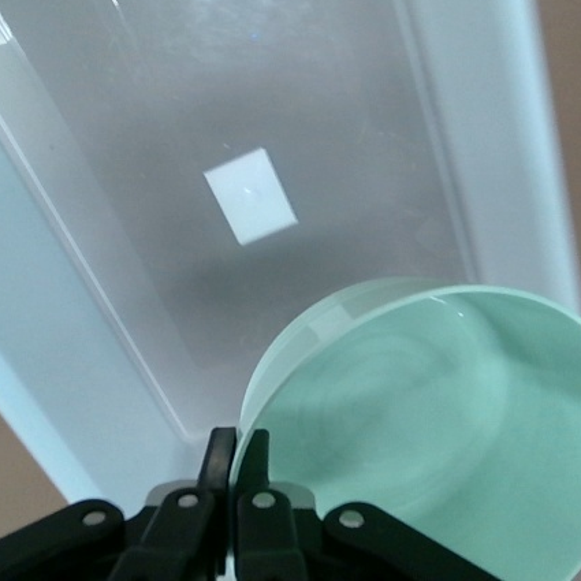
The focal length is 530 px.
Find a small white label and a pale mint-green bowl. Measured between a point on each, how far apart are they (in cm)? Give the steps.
Small white label: pixel (252, 196), depth ≈ 28.8 cm
Pale mint-green bowl: pixel (472, 432), depth ≈ 20.0 cm
Difference in the image plane ≈ 13.2 cm
Depth difference = 28.8 - 20.0 = 8.8 cm
Distance = √(difference in the image plane² + depth difference²) = √(13.2² + 8.8²) = 15.9 cm
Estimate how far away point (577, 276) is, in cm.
31.2
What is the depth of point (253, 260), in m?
0.303
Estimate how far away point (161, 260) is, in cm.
30.3
